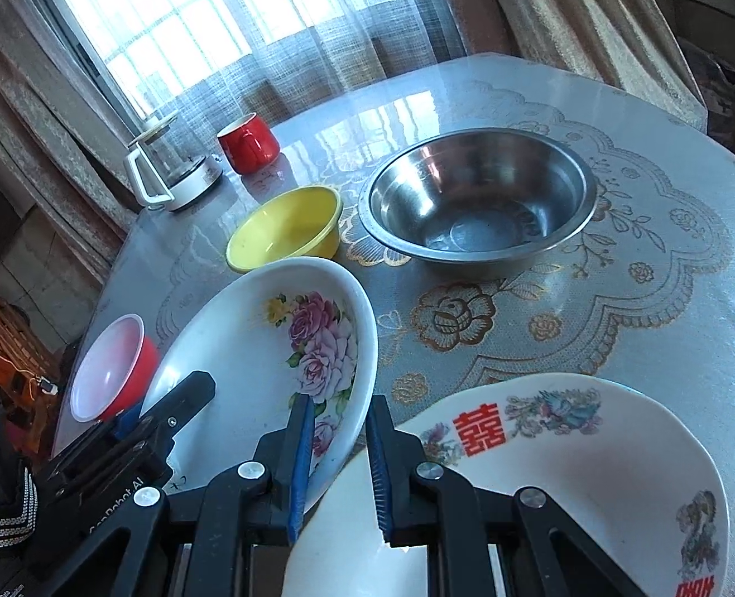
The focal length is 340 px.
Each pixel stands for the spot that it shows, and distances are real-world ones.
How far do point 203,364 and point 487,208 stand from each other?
250 millimetres

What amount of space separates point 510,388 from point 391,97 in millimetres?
609

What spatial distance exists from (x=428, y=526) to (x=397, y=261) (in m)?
0.225

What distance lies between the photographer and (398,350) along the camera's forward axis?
21.9 centimetres

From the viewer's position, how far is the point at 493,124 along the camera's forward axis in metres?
0.384

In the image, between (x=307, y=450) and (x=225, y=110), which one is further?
(x=225, y=110)

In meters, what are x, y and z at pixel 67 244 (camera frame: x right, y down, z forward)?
(-1.088, -0.218, 0.888)

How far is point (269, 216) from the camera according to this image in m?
0.332

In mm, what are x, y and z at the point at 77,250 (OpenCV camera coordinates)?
(-1054, -192, 921)

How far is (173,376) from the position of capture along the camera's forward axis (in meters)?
0.179

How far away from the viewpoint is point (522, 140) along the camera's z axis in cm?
23.9

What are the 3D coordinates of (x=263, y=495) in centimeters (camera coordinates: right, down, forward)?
(-2.4, 4.6, 6.9)

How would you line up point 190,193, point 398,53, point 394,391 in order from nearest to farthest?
point 394,391
point 190,193
point 398,53

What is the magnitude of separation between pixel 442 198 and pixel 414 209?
30mm

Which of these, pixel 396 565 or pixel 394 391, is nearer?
pixel 396 565

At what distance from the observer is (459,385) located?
18.9cm

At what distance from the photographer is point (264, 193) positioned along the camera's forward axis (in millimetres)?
457

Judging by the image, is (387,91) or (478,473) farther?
(387,91)

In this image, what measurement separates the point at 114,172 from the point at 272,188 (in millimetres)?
702

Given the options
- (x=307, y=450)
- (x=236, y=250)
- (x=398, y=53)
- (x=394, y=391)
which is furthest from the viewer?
(x=398, y=53)

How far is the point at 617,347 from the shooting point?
16.5 cm

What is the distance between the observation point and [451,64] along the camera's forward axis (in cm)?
64.9

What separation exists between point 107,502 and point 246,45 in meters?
1.233
